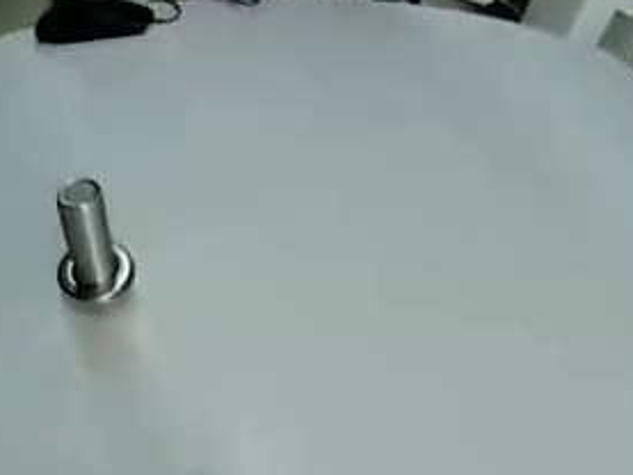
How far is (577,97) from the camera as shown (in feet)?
1.871

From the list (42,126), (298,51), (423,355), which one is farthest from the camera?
(298,51)

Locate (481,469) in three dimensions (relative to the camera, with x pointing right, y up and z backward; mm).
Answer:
(82, -105, -202)

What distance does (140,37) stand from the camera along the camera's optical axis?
0.406m

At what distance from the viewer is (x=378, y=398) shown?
8.47 inches

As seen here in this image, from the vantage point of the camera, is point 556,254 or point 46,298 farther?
point 556,254

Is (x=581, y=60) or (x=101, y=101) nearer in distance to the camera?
(x=101, y=101)

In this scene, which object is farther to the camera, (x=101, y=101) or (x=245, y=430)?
(x=101, y=101)

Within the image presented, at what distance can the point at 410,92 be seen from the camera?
0.423 meters

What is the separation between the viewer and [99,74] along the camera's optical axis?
0.353m

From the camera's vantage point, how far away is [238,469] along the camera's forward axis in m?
0.178

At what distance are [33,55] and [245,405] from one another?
1.225ft

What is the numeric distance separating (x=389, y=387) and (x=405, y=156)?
0.186m

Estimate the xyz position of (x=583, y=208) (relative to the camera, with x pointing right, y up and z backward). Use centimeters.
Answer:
(23.3, 3.7, -37.9)

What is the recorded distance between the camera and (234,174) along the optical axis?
295 millimetres

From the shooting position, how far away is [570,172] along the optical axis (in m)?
0.415

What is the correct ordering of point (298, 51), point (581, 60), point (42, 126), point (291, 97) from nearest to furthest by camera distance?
point (42, 126), point (291, 97), point (298, 51), point (581, 60)

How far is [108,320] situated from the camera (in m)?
0.210

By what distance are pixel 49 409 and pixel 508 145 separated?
0.402 m

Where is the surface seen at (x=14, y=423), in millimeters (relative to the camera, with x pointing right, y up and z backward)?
(-129, -74, -166)

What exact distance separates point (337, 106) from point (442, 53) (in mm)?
219

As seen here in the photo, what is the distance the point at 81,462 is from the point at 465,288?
223 mm

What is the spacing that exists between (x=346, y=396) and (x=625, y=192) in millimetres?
402
